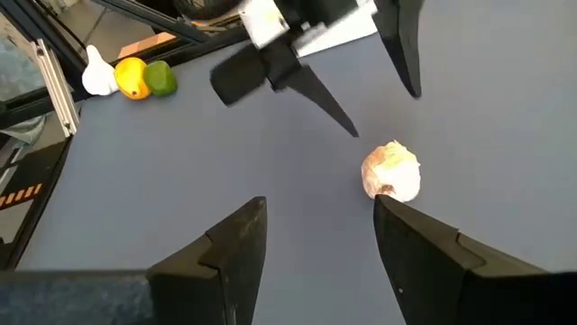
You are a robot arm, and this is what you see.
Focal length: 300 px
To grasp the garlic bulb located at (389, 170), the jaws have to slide right.
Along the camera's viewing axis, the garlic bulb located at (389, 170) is twenty-one centimetres out.
